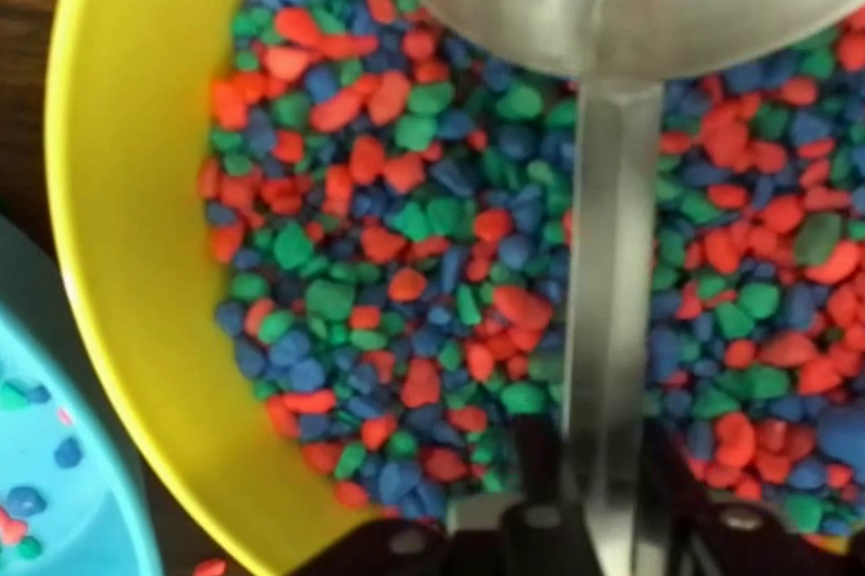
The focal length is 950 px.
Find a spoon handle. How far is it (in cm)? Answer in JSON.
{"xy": [619, 106], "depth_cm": 14.0}
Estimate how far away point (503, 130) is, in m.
0.169
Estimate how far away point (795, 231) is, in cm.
17.1
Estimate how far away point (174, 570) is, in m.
0.254
